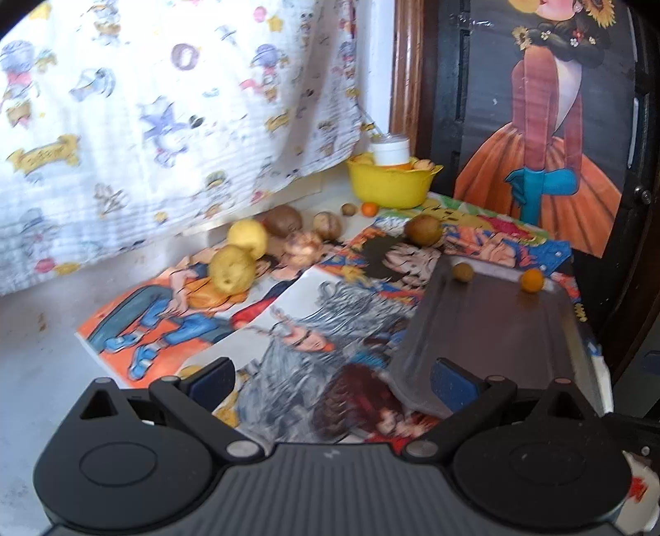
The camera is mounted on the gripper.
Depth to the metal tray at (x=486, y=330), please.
301 mm.
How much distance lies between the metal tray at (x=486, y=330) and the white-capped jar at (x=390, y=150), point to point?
432 mm.
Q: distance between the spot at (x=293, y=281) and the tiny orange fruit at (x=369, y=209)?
289 mm.
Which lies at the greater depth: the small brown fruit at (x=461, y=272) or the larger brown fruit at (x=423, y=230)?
The larger brown fruit.
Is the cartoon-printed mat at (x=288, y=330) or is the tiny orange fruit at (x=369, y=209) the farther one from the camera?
The tiny orange fruit.
